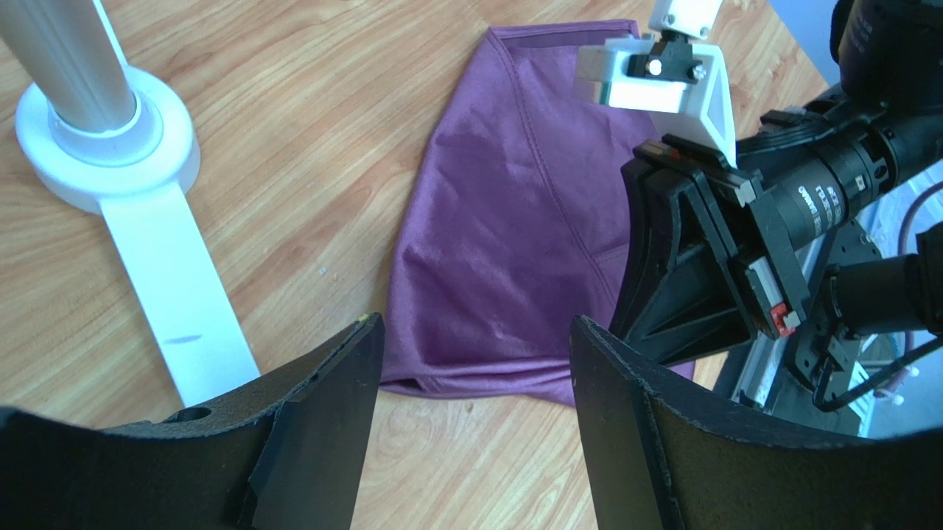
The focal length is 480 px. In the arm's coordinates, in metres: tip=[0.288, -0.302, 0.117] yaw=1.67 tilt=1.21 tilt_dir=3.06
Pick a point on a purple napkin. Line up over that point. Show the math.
Purple napkin: pixel (512, 247)
Where the gripper would land: (387, 361)
Offset right in the picture ≈ 0.071 m
Offset up in the picture ≈ 0.071 m
Picture right, in the arm's axes = (cos(yaw), sin(yaw)) = (cos(1.67), sin(1.67)) = (-0.099, 0.995)
Picture up, in the arm's axes = (-sin(yaw), cos(yaw)) = (-0.995, -0.099)
Move = offset right × picture right + offset up × picture up = 0.071 × (-0.099, 0.995) + 0.071 × (-0.995, -0.099) = (-0.078, 0.064) m
New position = tip + move = (0.288, -0.302) + (-0.078, 0.064) = (0.210, -0.238) m
Length of the move = √((-0.078)² + 0.064²) = 0.101 m
Lined up already (within 0.02 m)? 0.101 ≥ 0.02, so no
